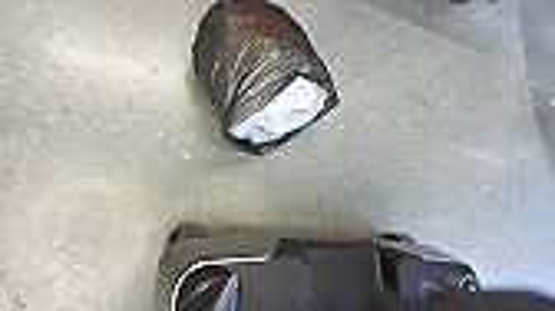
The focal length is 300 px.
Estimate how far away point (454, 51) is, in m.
1.170
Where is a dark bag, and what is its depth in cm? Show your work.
Position in the image: (246, 64)
Opposite edges: (213, 96), (305, 37)
Span in pixels = √((305 - 213)² + (96 - 37)²) = 109 px
True span ≈ 23.2 cm
Distance from the camera = focal length × true span / span in pixels = 300 × 23.2 / 109 = 63.9 cm
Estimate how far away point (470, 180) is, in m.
1.135
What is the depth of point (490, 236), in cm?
115.1
